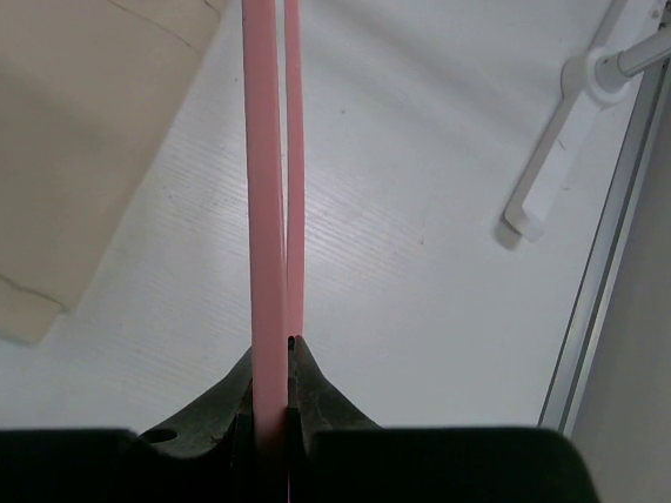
**Question:** Which side of the metal strip at (596, 287) is the inner side, facing the pink bar at (296, 143), in the image, right or left?
**Answer:** left

**Question:** With pixel x growing to the right, is the gripper's x-coordinate smaller or larger than the metal strip at (596, 287)'s in the camera image?
**Answer:** smaller

